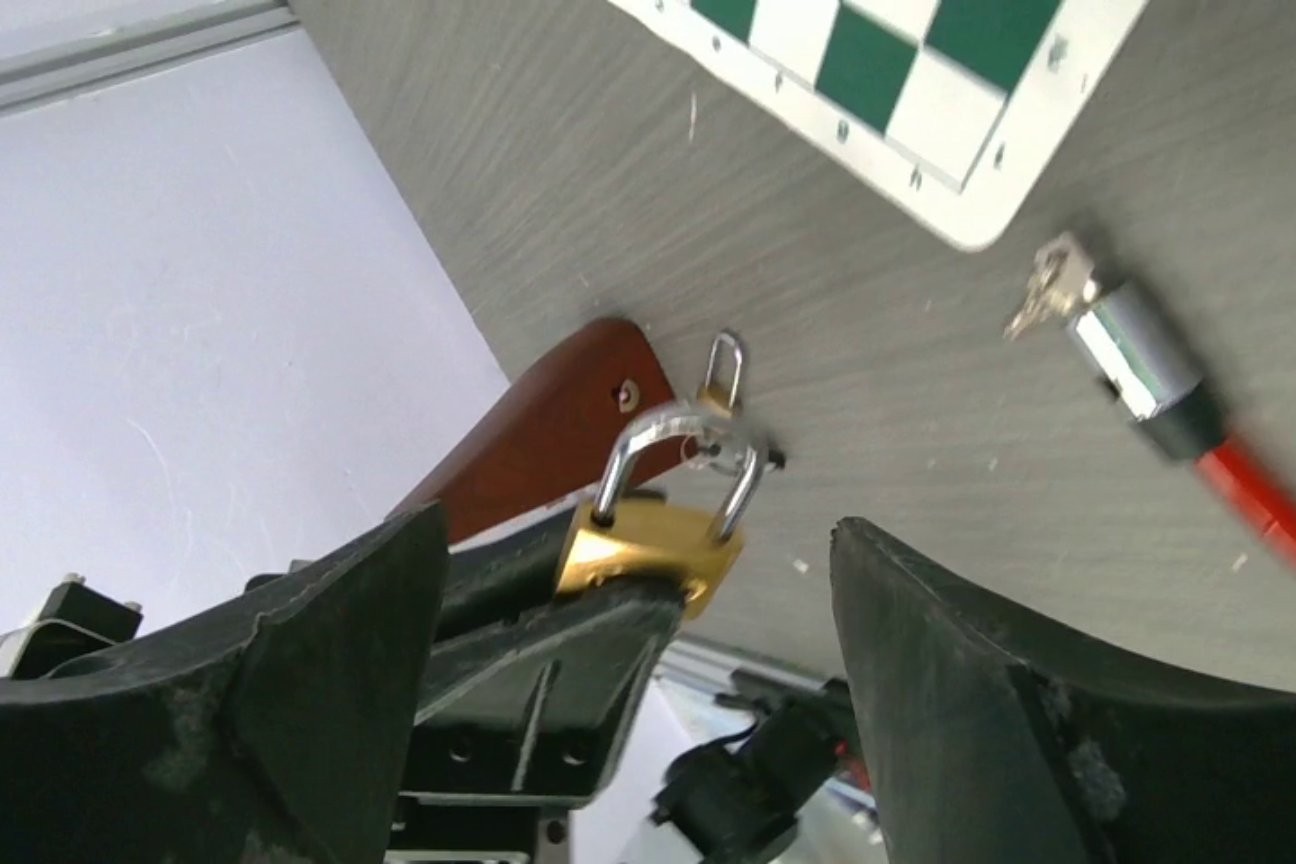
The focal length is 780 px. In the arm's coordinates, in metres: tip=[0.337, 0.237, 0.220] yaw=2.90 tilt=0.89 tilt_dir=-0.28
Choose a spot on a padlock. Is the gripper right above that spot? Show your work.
Padlock: at (650, 546)
Where the gripper would land: (1158, 176)
Error right in the image ≈ -0.002 m
Error up in the image ≈ -0.017 m
Image right, in the arm's axes = (cos(yaw), sin(yaw)) = (cos(2.90), sin(2.90)) = (-0.971, 0.239)
Image up, in the arm's axes = (-sin(yaw), cos(yaw)) = (-0.239, -0.971)
Move = error right · image right + error up · image up = -0.002 · (-0.971, 0.239) + (-0.017) · (-0.239, -0.971) = (0.006, 0.016) m
Target = tip + move = (0.337, 0.237) + (0.006, 0.016) = (0.343, 0.253) m
Distance to move = √(0.006² + 0.016²) = 0.017 m
Lined up (within 0.02 m)? 0.017 < 0.02, so yes
